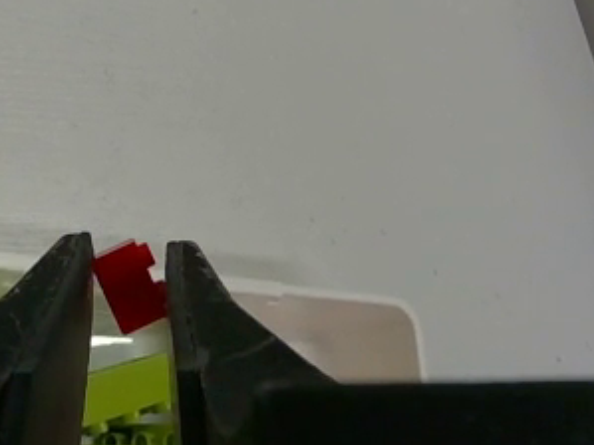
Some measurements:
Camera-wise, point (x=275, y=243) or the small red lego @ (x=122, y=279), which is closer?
the small red lego @ (x=122, y=279)
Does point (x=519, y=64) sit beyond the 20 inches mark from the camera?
yes
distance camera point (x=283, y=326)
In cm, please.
39.9 centimetres
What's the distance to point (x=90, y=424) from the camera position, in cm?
30.1 centimetres
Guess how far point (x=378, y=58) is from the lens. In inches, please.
21.3 inches
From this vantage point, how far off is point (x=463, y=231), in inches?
21.6 inches
